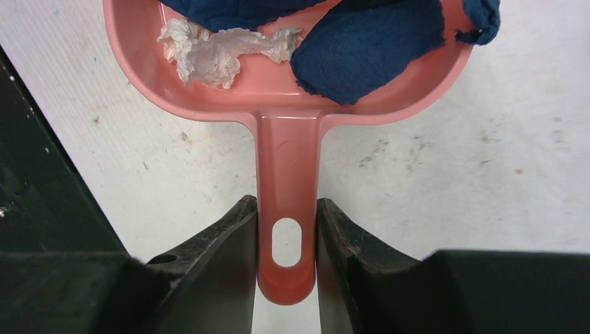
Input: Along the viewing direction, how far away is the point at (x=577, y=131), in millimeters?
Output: 226 mm.
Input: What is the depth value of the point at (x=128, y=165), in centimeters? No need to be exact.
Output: 25 cm.
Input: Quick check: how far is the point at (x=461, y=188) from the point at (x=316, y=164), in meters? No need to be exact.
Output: 0.18 m.
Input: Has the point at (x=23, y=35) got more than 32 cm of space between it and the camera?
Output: No.
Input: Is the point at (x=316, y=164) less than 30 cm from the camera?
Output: Yes.
